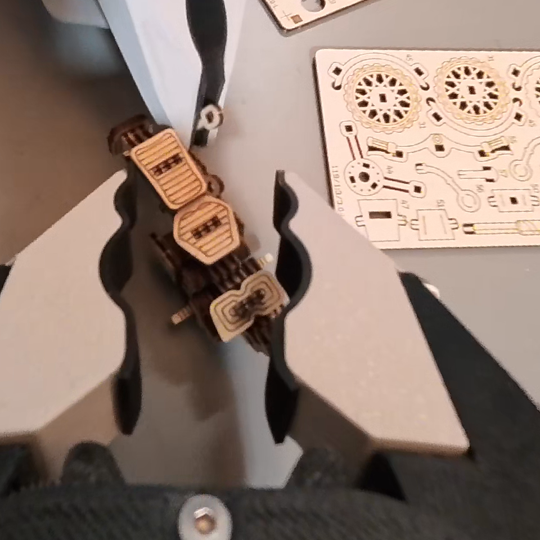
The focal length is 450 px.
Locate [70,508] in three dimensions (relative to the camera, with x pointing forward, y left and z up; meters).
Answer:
(0.052, 0.023, -0.026)

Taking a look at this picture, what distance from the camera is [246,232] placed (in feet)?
0.573

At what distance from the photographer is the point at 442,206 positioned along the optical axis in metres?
0.192

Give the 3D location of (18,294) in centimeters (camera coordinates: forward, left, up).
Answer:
(8.1, 4.8, -0.4)

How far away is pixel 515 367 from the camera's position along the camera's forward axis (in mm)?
187

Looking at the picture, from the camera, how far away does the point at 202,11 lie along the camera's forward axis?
129 millimetres

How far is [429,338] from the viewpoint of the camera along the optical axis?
84 millimetres

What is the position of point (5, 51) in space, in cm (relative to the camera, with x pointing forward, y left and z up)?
(16.6, 11.2, 9.2)

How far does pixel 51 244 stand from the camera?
0.093 meters

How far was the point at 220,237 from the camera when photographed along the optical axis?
0.132 m

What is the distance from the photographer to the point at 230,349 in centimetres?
16.6

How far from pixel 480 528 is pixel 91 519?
45 millimetres

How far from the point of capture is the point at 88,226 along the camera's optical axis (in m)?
0.098
